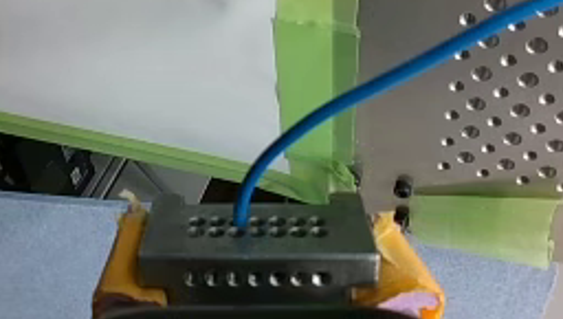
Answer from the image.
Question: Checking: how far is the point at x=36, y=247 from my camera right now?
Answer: Roughly 48.0 centimeters.

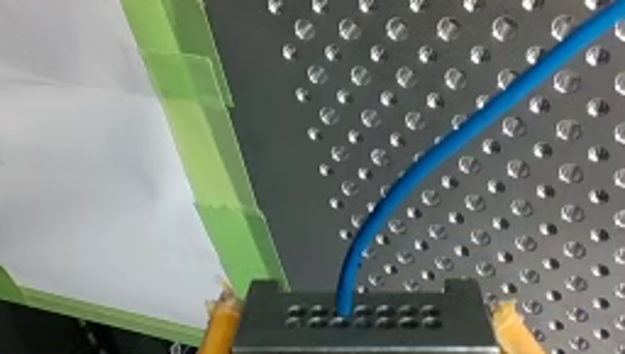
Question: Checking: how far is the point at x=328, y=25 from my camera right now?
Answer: Roughly 28.6 centimeters.

